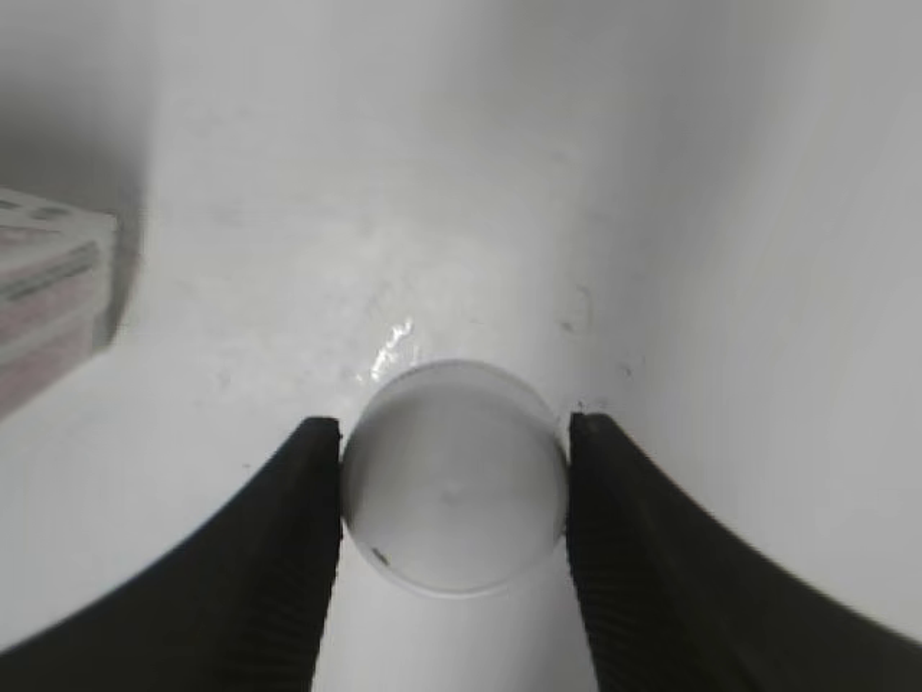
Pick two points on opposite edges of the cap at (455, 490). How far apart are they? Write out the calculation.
True span ≈ 3.9 cm
Edges: (455, 361), (455, 597)
Span in the image = 597 - 361 = 236 px
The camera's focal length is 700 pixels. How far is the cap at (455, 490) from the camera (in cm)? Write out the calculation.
Distance = focal length × true span / span in the image = 700 × 3.9 / 236 = 11.6 cm
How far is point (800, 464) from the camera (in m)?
0.272
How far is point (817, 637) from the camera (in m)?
0.062
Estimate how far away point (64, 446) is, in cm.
27.6
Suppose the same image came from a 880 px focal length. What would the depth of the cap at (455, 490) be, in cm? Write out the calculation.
Distance = focal length × true span / span in the image = 880 × 3.9 / 236 = 14.5 cm
